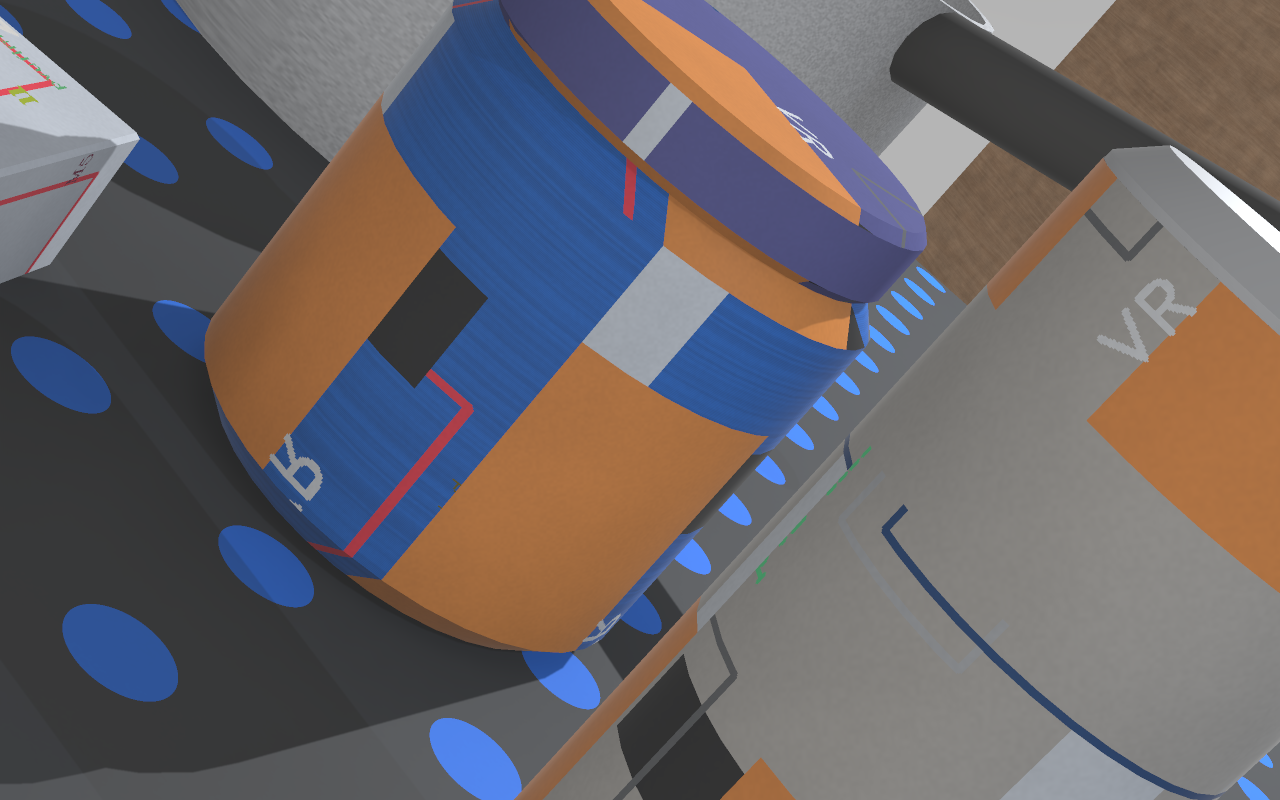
### Determine the distance from the jar at x=553, y=310 to the point at x=402, y=496.
(1) 0.038 m
(2) 0.023 m
(3) 0.107 m
(4) 0.064 m
1

### Could you tell me how far apart the point at x=653, y=733 and the point at x=259, y=43 really are?
(1) 0.290 m
(2) 0.167 m
1

### Quick one: the point at x=653, y=733 or the jar at x=553, y=310, which is farther out from the camera?
(1) the point at x=653, y=733
(2) the jar at x=553, y=310
2

### What's the distance from my viewpoint to the point at x=441, y=670?
(1) 0.164 m
(2) 0.303 m
(3) 0.089 m
2

### Along the viewing direction, how far away is the point at x=1254, y=168?
(1) 4.855 m
(2) 2.814 m
(3) 1.631 m
(4) 0.946 m
1

